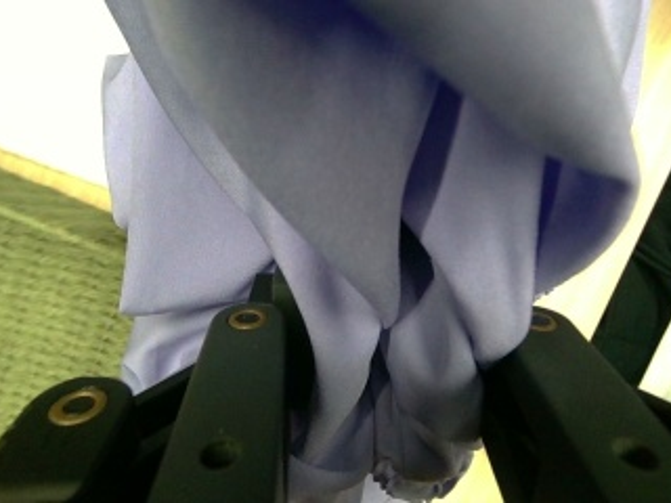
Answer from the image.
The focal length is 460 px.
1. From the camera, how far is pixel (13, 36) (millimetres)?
approx. 357 millimeters
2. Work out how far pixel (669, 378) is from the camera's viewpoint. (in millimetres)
approx. 383 millimeters
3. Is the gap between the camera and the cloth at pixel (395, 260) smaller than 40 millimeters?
nope
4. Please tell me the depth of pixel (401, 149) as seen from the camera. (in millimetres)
approx. 70 millimeters
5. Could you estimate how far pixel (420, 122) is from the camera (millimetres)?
approx. 68 millimeters
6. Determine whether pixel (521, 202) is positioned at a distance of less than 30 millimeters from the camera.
nope
